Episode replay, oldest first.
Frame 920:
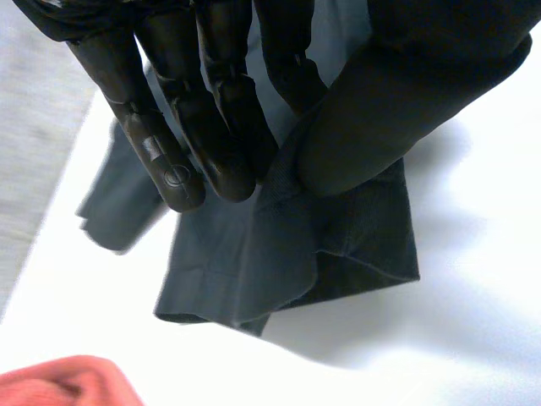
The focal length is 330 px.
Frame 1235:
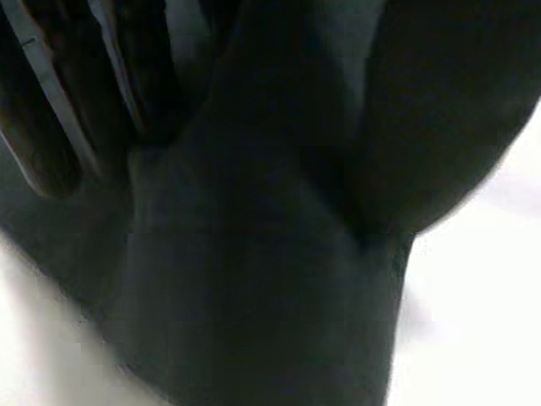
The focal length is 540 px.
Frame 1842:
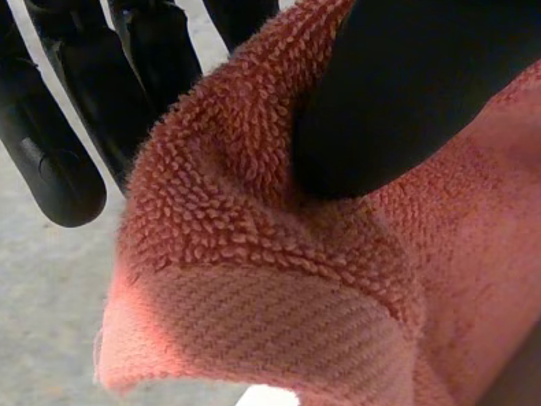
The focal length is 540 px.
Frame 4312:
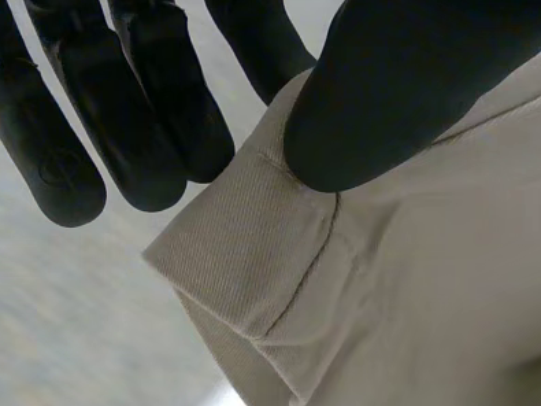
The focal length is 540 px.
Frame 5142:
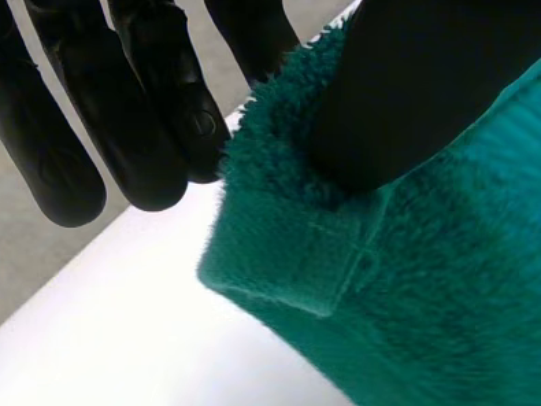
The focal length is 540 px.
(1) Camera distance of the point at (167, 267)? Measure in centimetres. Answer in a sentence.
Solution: Seen from the camera, the point at (167, 267) lies at a depth of 48.4 cm.
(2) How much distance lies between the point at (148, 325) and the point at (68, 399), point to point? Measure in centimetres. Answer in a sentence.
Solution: As the crow flies, the point at (148, 325) to the point at (68, 399) is 8.8 cm.
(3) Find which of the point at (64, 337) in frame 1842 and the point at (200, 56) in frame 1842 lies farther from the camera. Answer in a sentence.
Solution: Comparing the point at (200, 56) in frame 1842 and the point at (64, 337) in frame 1842, the more distant object is the point at (200, 56) in frame 1842.
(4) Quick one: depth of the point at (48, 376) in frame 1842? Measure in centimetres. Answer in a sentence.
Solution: By my estimate, the point at (48, 376) in frame 1842 is 59.5 cm from the camera.
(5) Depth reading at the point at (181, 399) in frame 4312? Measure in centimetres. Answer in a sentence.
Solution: Measured from the camera, the point at (181, 399) in frame 4312 is 61.4 cm away.
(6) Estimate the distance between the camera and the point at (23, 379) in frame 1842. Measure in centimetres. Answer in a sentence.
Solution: The camera's distance to the point at (23, 379) in frame 1842 comes out to 58.6 cm.
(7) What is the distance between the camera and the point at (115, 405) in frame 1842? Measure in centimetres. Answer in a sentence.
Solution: The camera is separated from the point at (115, 405) in frame 1842 by 61.3 cm.
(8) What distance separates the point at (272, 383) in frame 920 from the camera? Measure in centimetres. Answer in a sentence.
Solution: The point at (272, 383) in frame 920 has a depth from the camera of 25.3 cm.
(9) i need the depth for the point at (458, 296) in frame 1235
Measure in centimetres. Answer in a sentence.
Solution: The point at (458, 296) in frame 1235 is at a depth of 22.3 cm.
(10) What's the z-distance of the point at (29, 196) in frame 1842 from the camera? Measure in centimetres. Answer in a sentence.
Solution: The point at (29, 196) in frame 1842 has a depth from the camera of 61.6 cm.
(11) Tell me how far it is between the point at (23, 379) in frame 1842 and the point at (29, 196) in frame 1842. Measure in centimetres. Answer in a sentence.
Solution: The 3D distance between the point at (23, 379) in frame 1842 and the point at (29, 196) in frame 1842 comes to 21.3 cm.
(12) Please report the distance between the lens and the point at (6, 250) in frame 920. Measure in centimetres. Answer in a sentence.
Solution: Measured from the camera, the point at (6, 250) in frame 920 is 63.8 cm away.
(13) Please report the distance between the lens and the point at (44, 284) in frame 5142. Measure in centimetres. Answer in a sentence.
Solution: Relative to the camera, the point at (44, 284) in frame 5142 sits at a depth of 63.1 cm.
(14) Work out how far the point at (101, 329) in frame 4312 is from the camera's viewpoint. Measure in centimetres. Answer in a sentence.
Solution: The point at (101, 329) in frame 4312 lies at roughly 59.3 cm from the camera.
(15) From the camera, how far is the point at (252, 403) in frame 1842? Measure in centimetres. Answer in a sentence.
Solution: Looking through the camera, the point at (252, 403) in frame 1842 is about 61.6 cm away.
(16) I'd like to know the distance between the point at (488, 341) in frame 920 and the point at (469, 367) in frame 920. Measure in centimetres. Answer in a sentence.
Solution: In the real scene, the point at (488, 341) in frame 920 and the point at (469, 367) in frame 920 are separated by 2.0 cm, point to point.
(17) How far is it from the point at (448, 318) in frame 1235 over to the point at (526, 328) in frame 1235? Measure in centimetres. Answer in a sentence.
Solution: The actual distance between the point at (448, 318) in frame 1235 and the point at (526, 328) in frame 1235 is close to 3.0 cm.
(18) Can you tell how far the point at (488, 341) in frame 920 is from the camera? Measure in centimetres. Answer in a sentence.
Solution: Along the camera's viewing axis, the point at (488, 341) in frame 920 is 20.7 cm out.
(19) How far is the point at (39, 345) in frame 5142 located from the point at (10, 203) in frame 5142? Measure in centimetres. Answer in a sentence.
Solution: The distance from the point at (39, 345) in frame 5142 to the point at (10, 203) in frame 5142 is 17.5 cm.
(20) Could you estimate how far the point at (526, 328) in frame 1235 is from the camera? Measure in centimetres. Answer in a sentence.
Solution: The point at (526, 328) in frame 1235 appears at a camera distance of 21.8 cm.
